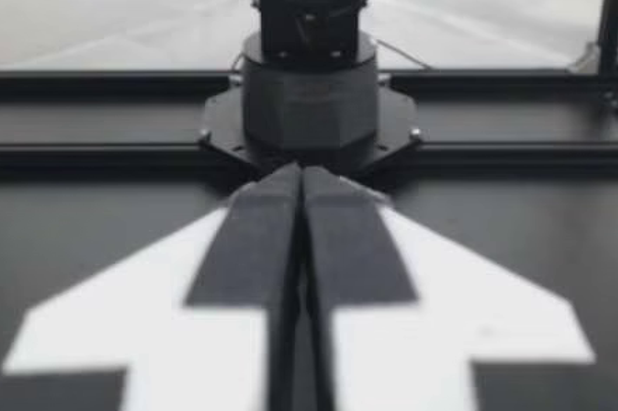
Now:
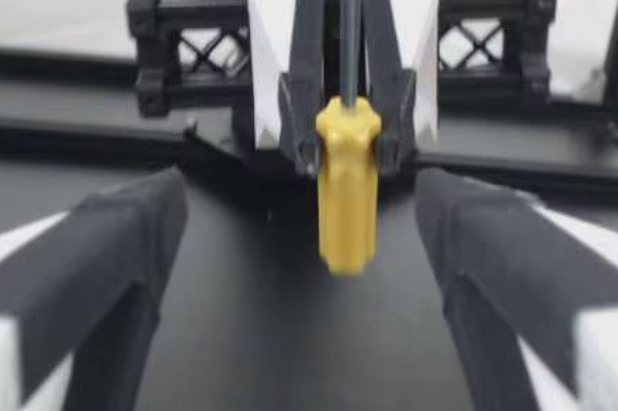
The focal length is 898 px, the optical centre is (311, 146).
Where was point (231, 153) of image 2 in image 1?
[244, 159]
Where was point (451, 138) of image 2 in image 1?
[454, 122]
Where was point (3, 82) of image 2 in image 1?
[25, 105]
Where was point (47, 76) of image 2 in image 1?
[66, 95]
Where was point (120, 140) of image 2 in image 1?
[140, 155]
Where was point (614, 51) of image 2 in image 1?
[607, 23]
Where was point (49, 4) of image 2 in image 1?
[62, 25]
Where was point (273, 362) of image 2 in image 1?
[297, 359]
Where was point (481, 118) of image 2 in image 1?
[482, 100]
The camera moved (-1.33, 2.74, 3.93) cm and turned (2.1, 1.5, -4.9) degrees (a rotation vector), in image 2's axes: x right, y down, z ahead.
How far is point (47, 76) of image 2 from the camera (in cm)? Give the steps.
Same point in image 1: (66, 95)
Lens distortion: small
Corrected for the turn = (66, 95) rotated by (-2.1, -1.5, 4.9) degrees = (45, 106)
Disparity in y = 106 - 76 = 30 px
Pixels from centre = 106 - 146 = -40 px
Depth = (focal length · move down - pixels from centre · move ahead) / disparity = (898 · 2.74 - (-40) · 3.93) / 30 = (2460.52 - (-157.2)) / 30 = 2617.72 / 30 = 87.3 cm
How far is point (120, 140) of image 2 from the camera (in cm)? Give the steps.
Same point in image 1: (140, 155)
Lens distortion: small
Corrected for the turn = (140, 155) rotated by (-2.1, -1.5, 4.9) degrees = (114, 172)
Disparity in y = 172 - 140 = 32 px
Pixels from centre = 172 - 146 = 26 px
Depth = (focal length · move down - pixels from centre · move ahead) / disparity = (898 · 2.74 - 26 · 3.93) / 32 = (2460.52 - 102.18) / 32 = 2358.34 / 32 = 73.7 cm
